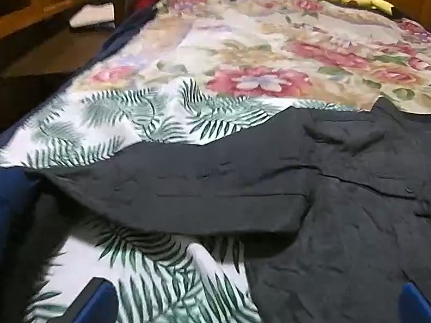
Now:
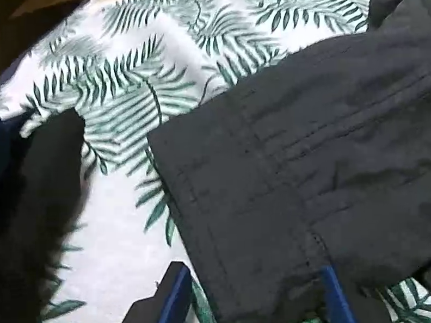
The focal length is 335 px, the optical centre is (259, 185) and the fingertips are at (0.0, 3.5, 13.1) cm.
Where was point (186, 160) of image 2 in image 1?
[129, 224]
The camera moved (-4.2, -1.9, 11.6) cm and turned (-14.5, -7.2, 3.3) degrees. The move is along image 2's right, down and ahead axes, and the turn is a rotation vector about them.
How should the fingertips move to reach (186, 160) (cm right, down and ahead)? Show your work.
Same point in image 1: (129, 224)
Lens distortion: too large to triangulate
Depth by eye ~ 15.0 cm
Right of the camera = (x - centre x) * depth / focal length = (186 - 259) * 15.0 / 335 = -3.3 cm
Down from the camera = (y - centre y) * depth / focal length = (160 - 185) * 15.0 / 335 = -1.1 cm
From the fingertips = (right, down, depth) - fingertips = (-3.3, -1.1, 15.0) - (0.0, 3.5, 13.1) = (-3.3, -4.6, 1.9) cm
Is that point where the fingertips would close? no
